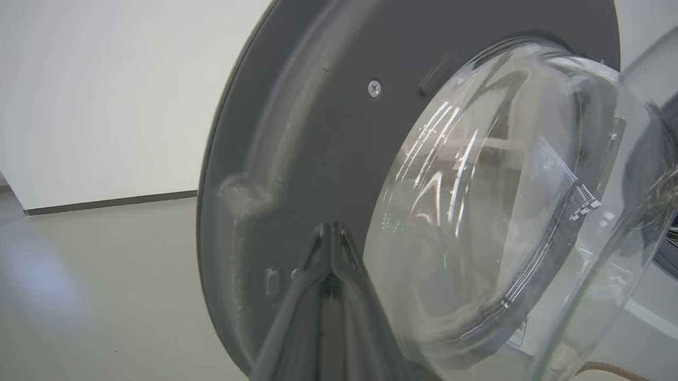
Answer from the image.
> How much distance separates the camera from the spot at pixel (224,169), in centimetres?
The camera is 10.6 cm from the spot at pixel (224,169).
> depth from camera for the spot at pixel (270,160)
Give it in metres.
0.109 m or so.
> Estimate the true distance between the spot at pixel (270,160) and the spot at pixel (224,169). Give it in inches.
Straight line: 0.7 in.
